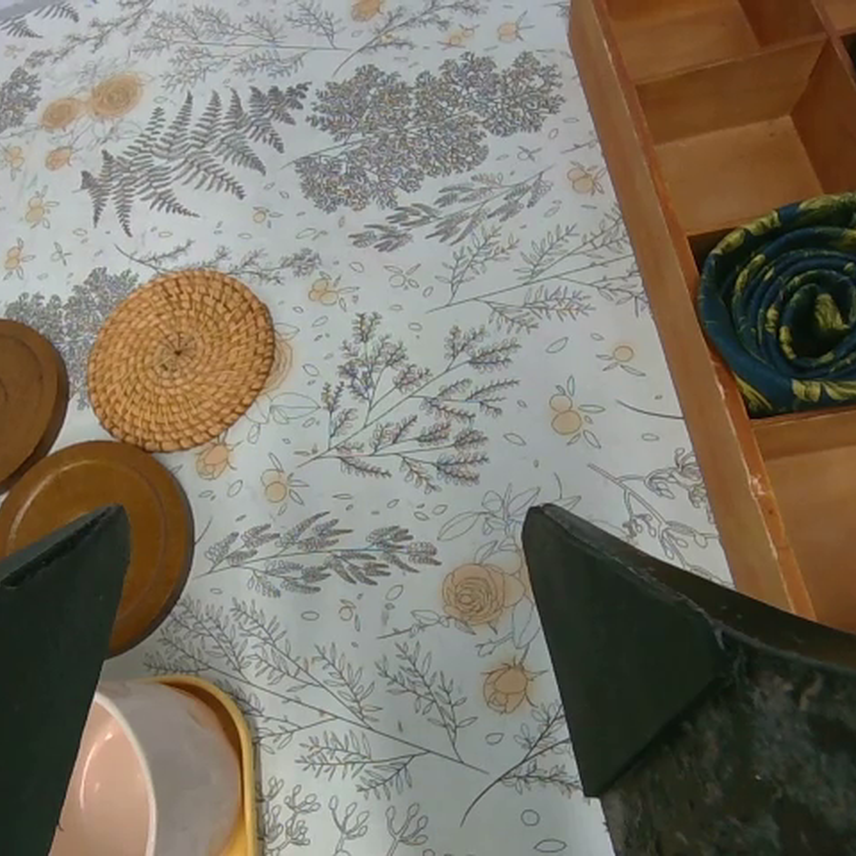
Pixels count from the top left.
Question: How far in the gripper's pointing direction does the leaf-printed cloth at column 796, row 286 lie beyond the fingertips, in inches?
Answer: That'd be 5.5 inches.

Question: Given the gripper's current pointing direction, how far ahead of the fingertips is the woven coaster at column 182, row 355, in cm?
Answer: Roughly 19.0 centimeters ahead of the tips.

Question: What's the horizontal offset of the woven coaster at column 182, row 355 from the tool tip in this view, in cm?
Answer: It's 7.8 centimeters left.

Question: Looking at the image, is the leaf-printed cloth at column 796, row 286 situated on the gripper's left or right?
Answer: Right, as far as I can tell.

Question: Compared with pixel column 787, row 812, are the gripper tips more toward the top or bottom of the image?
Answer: The gripper tips are closer to the top edge than pixel column 787, row 812.

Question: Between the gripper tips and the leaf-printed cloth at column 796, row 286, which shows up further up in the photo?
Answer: In the photo, the leaf-printed cloth at column 796, row 286 appears further up.

